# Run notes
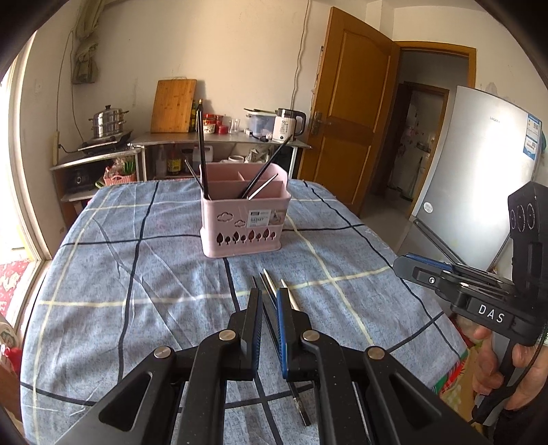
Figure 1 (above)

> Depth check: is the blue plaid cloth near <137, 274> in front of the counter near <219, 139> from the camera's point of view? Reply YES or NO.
YES
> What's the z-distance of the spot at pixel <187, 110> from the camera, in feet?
I'd say 4.1 ft.
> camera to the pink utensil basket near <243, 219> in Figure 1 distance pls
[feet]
1.1 ft.
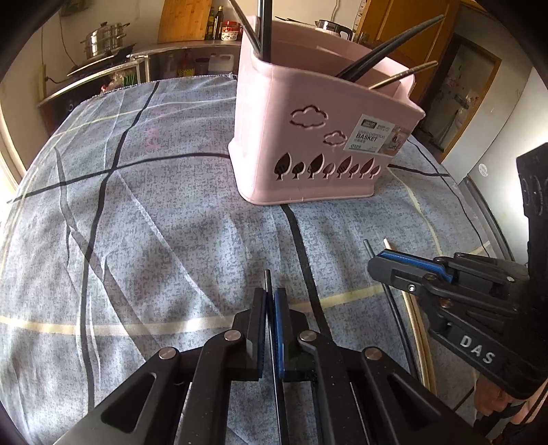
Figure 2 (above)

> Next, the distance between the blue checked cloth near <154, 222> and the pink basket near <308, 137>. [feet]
approx 0.4 ft
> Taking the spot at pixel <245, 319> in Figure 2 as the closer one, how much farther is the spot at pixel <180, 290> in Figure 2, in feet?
I'd say 0.1 ft.
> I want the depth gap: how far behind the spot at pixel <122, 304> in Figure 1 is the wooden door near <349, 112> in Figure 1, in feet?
Roughly 3.7 ft.
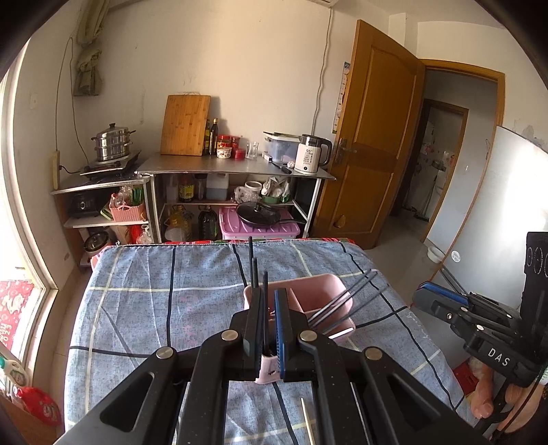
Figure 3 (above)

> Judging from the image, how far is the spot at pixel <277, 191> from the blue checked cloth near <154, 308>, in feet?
I get 4.4 ft.
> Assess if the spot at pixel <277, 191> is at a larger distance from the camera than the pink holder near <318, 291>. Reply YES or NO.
YES
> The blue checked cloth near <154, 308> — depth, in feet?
Looks like 1.2 ft.
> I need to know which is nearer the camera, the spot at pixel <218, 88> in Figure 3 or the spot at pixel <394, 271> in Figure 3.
Closer: the spot at pixel <218, 88> in Figure 3
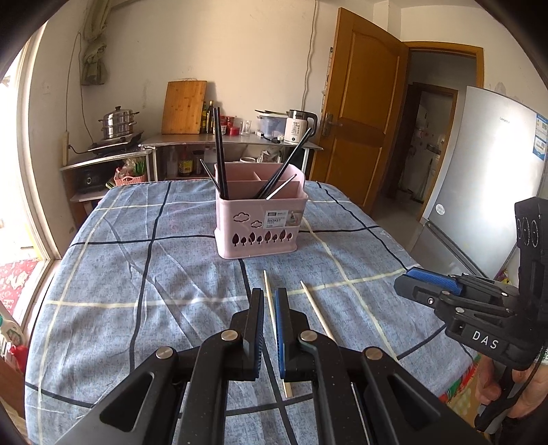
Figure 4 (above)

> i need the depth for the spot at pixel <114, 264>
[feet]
The camera is 1.0 ft from the spot at pixel <114, 264>.
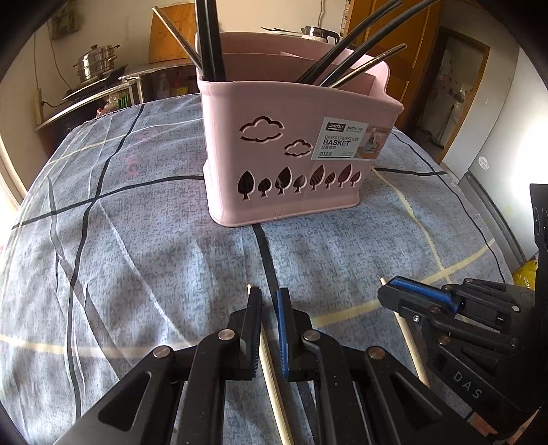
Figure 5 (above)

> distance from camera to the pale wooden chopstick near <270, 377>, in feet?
Close to 0.3 ft.
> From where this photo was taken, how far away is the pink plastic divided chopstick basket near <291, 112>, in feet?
Around 0.3 ft.
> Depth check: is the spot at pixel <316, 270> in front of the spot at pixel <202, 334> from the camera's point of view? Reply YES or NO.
NO
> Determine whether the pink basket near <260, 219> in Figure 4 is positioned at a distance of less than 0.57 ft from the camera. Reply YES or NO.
NO
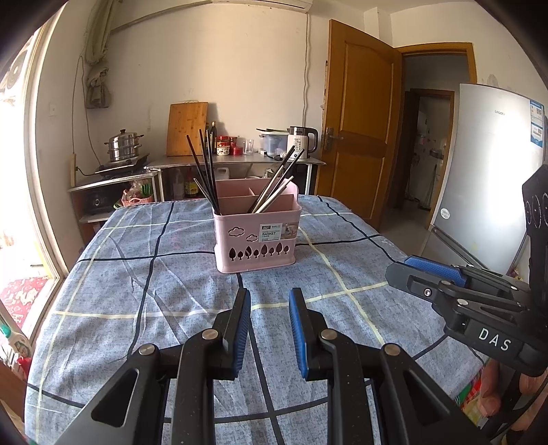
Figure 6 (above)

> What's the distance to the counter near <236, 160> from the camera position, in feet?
About 4.2 ft from the camera.
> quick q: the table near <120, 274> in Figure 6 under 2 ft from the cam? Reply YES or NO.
YES
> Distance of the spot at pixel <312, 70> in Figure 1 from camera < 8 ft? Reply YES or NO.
YES
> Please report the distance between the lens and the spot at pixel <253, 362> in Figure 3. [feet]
The camera is 0.2 ft from the spot at pixel <253, 362> in Figure 3.
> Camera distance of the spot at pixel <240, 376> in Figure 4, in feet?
Roughly 0.2 ft from the viewpoint.
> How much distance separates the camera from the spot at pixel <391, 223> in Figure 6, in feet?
Roughly 7.9 ft from the viewpoint.
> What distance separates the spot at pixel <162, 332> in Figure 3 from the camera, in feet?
Roughly 1.0 ft.
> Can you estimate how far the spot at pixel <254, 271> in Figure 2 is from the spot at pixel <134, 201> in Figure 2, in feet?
Somewhere around 0.4 ft.
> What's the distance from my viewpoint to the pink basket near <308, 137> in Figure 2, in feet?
Approximately 0.4 ft.
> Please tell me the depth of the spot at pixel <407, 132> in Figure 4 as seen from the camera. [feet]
7.9 ft.
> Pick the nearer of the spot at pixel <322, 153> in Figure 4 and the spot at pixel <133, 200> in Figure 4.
I'd say the spot at pixel <133, 200> in Figure 4.
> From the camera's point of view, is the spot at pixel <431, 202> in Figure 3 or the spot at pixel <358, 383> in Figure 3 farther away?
It's the spot at pixel <431, 202> in Figure 3.
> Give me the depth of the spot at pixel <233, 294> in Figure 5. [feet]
Looks like 0.4 ft.
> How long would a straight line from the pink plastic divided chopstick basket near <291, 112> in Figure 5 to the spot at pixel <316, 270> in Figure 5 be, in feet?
It comes to 0.3 ft.
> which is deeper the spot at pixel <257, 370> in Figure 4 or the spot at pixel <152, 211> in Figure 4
I think the spot at pixel <152, 211> in Figure 4.
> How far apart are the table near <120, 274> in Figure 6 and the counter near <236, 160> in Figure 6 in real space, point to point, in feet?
My estimate is 3.7 ft.
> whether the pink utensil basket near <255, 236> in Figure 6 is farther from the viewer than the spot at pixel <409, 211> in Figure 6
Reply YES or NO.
NO
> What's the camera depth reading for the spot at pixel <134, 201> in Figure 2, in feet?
0.5 ft, roughly.
